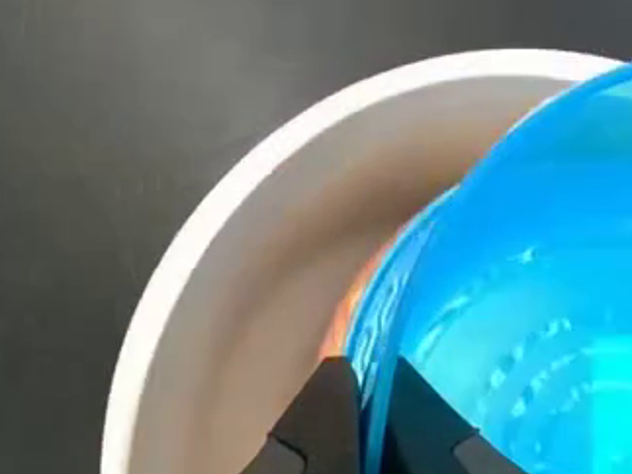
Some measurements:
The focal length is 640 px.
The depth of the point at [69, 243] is 8.1 in.
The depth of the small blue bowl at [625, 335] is 5.5 in.
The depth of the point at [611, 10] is 9.9 in.
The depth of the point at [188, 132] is 8.7 in.
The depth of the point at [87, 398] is 7.6 in.
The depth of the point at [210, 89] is 8.9 in.
